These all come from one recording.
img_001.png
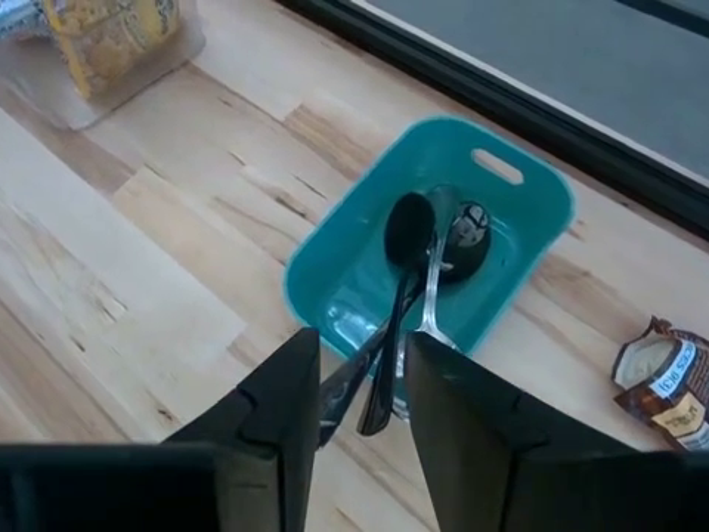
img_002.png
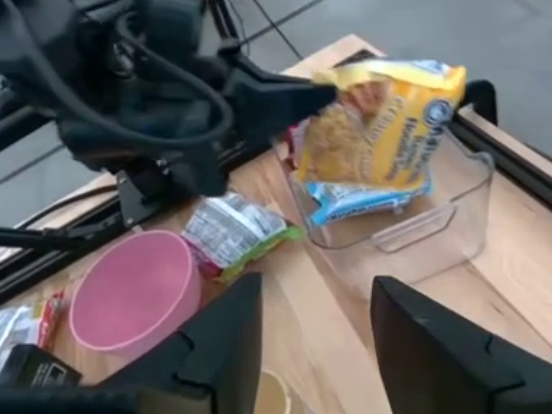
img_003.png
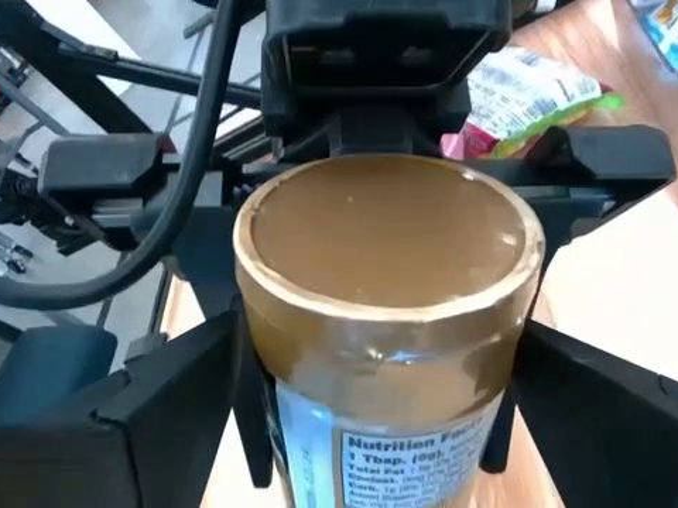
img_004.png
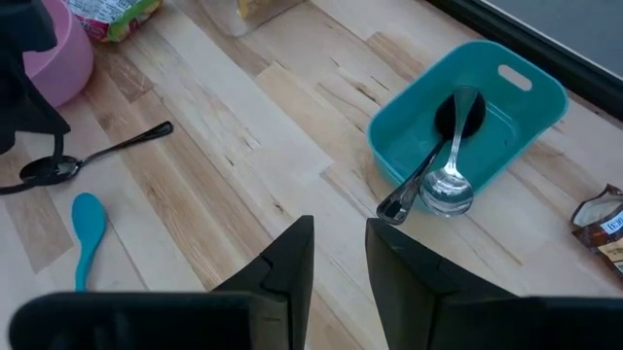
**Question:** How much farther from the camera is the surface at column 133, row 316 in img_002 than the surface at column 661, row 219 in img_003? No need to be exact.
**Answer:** 23 cm.

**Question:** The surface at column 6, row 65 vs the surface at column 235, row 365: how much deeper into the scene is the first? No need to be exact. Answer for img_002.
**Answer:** Roughly 21 cm.

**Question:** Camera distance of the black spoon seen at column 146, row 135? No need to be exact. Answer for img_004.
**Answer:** Roughly 37 cm.

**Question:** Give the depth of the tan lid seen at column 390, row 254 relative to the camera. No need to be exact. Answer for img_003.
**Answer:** Roughly 8 cm.

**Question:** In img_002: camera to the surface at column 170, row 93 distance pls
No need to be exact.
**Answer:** Roughly 33 cm.

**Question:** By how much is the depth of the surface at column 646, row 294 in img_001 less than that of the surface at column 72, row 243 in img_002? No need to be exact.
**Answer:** 36 cm.

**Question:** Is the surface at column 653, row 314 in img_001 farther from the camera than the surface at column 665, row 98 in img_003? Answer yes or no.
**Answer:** No.

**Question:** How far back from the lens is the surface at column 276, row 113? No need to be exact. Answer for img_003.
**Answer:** Roughly 13 cm.

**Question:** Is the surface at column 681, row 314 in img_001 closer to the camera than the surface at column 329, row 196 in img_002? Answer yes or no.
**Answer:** Yes.

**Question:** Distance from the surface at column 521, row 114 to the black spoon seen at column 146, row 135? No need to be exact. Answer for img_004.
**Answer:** Roughly 40 cm.

